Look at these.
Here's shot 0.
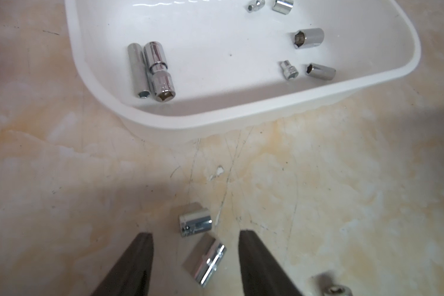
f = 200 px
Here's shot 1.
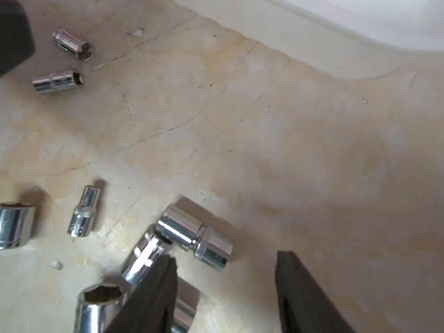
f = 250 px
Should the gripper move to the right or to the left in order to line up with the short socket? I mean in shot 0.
Right.

